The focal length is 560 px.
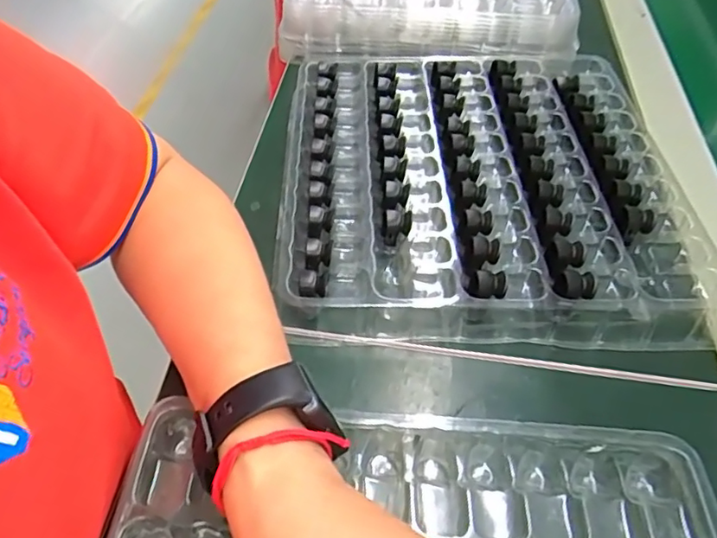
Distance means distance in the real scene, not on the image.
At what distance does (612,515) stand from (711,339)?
13.4 cm

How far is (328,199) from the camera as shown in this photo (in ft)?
1.184

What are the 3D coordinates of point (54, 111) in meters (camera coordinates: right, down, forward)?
(-0.129, -0.067, 0.225)

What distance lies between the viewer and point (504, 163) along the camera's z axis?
38.8 centimetres

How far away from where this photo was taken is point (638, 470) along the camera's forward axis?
0.279m

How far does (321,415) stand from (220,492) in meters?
0.044

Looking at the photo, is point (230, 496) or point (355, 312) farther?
point (355, 312)

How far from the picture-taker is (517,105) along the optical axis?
420 millimetres

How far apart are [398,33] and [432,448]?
1.149 ft

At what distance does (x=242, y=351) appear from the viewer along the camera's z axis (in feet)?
0.751

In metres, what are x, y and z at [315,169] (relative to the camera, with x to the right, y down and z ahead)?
(-0.029, -0.067, 0.372)

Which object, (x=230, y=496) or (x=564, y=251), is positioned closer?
(x=230, y=496)

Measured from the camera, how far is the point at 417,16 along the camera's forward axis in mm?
471

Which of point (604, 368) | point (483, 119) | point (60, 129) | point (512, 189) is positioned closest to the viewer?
point (60, 129)

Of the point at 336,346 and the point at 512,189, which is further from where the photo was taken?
the point at 512,189

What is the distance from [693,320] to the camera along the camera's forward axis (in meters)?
0.329

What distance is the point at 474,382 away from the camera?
31.1 cm

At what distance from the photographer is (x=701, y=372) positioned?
0.321 meters

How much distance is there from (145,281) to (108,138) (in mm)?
72

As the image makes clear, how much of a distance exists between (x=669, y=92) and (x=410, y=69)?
0.780 ft

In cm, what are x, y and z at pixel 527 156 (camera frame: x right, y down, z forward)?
(11.5, -7.8, 38.7)

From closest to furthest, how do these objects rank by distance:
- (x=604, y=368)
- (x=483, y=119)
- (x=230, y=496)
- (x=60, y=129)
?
1. (x=230, y=496)
2. (x=60, y=129)
3. (x=604, y=368)
4. (x=483, y=119)

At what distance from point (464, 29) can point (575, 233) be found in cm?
22.8
